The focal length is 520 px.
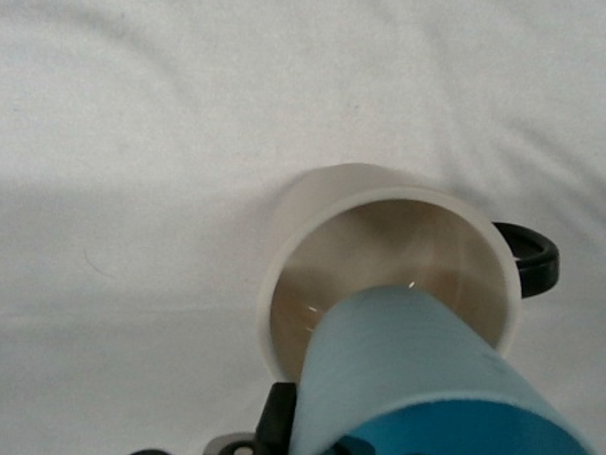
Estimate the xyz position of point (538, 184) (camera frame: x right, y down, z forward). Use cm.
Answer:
(12.2, -2.2, 26.3)

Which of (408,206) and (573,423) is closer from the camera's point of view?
(408,206)

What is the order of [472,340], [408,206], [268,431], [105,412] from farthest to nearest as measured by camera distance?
[105,412] > [408,206] > [472,340] > [268,431]

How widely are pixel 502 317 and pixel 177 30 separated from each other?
19.7 cm

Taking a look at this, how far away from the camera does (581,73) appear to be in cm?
25.5

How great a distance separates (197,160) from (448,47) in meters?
0.133

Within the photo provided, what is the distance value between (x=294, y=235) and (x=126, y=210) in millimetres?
85

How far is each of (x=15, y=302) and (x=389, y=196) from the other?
18.5 cm

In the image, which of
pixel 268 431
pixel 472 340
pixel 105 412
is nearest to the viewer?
pixel 268 431

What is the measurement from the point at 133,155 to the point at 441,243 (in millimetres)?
152

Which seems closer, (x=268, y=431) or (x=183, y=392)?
(x=268, y=431)

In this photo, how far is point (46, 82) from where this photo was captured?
240 millimetres

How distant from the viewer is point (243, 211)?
0.839 feet

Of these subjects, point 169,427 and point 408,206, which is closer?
point 408,206

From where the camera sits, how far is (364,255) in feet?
0.826

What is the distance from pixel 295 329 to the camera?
24.3 cm

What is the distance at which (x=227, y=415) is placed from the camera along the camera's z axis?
27.1 cm

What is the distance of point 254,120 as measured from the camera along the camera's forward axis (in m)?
0.249

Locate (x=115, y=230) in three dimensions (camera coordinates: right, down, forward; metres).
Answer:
(-0.089, 0.001, 0.253)

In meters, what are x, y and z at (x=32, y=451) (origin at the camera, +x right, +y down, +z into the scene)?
(-0.136, 0.113, 0.266)

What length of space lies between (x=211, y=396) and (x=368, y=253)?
110 millimetres

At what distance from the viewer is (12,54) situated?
0.237 m

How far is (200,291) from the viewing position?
0.854ft
